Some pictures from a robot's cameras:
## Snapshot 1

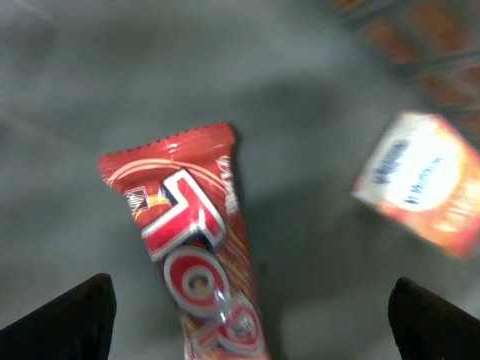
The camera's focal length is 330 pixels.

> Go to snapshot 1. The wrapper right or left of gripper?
right
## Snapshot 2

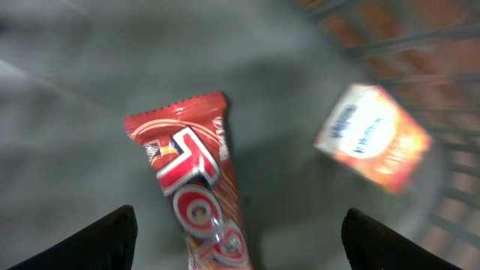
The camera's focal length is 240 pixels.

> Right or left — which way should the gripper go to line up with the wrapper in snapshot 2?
right
